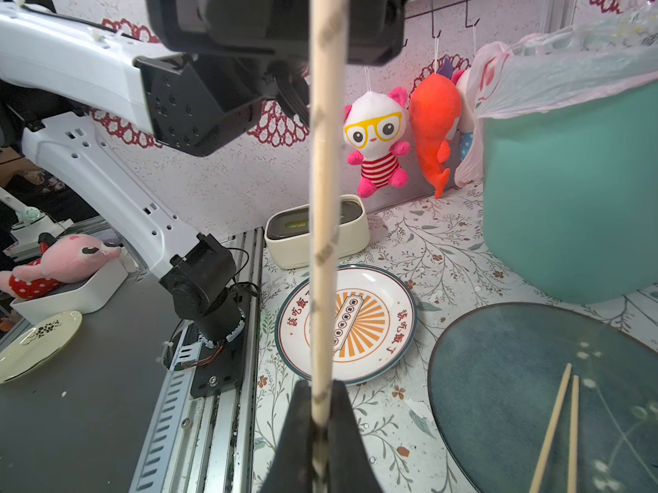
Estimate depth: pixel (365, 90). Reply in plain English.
Approximately 22.7 inches.
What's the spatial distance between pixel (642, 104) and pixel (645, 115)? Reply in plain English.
Around 0.3 inches.
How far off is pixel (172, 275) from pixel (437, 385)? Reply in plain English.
roughly 13.0 inches
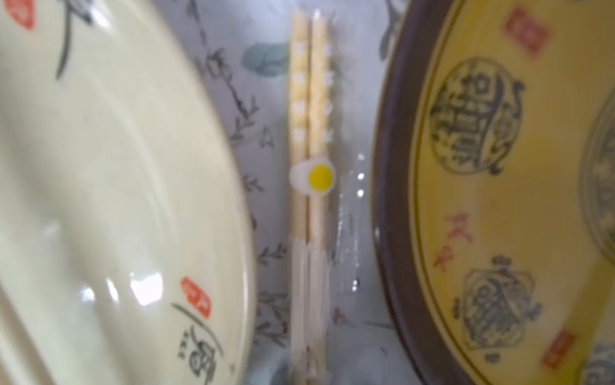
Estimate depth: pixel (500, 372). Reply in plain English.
Approximately 3.1 inches.
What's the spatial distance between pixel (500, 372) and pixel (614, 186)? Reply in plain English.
Around 1.9 inches.
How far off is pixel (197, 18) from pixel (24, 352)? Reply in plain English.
roughly 3.0 inches
